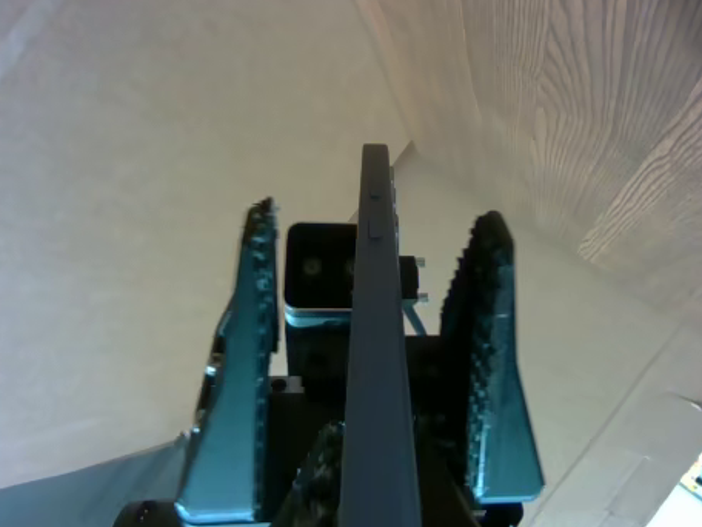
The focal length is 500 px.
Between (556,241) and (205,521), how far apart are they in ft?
2.838

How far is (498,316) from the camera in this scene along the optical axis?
0.120 m

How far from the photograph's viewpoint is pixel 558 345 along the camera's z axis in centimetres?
91.8

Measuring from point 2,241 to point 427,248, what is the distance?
71.6cm

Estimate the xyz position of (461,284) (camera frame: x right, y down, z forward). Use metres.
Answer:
(0.033, 0.006, 0.149)

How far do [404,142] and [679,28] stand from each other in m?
0.668

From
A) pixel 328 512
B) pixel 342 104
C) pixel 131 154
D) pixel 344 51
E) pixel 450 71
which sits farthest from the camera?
pixel 342 104

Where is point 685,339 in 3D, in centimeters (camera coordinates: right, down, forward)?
(60.4, 13.7, 84.9)

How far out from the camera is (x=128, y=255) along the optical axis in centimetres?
58.2

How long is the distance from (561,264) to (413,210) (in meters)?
0.309

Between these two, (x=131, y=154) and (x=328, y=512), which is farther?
(x=131, y=154)

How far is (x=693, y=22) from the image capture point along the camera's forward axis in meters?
0.291

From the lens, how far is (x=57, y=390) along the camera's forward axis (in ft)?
2.101

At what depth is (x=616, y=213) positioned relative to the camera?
0.604 metres

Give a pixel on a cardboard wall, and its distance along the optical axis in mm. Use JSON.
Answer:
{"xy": [136, 147], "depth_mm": 494}

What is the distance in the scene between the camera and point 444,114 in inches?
28.02

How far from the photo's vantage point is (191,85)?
49.6 centimetres

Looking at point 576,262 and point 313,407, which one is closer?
point 313,407
